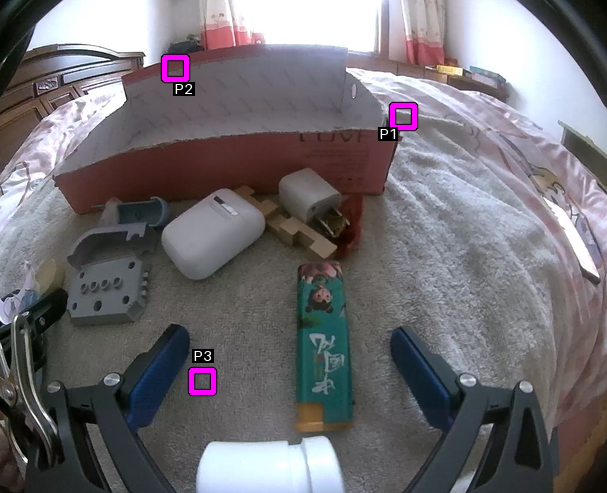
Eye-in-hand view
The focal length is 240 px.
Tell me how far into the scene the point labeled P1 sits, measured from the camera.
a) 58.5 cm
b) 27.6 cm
b
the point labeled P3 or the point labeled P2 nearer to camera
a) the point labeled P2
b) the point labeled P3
b
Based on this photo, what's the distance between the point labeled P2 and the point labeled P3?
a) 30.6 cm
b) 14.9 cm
a
